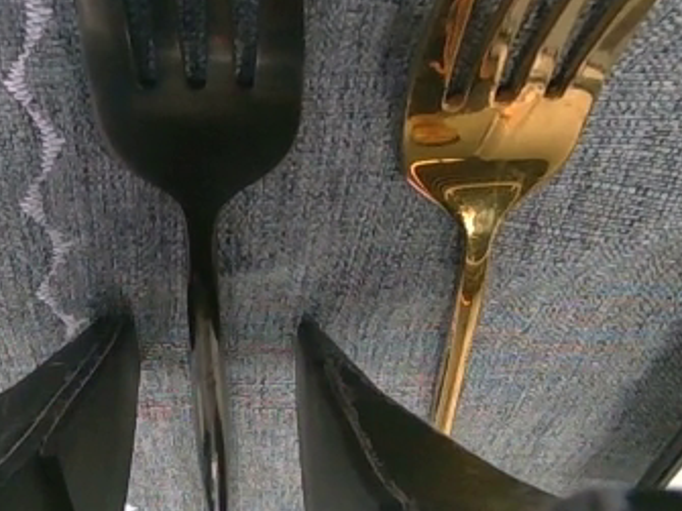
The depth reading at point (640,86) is 106 mm.
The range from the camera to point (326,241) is 127 mm.
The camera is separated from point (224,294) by 136 mm.
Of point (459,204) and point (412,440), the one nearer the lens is point (412,440).
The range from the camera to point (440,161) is 111 mm.
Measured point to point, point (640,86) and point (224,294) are 71 mm apart.
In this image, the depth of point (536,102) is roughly 103 mm.
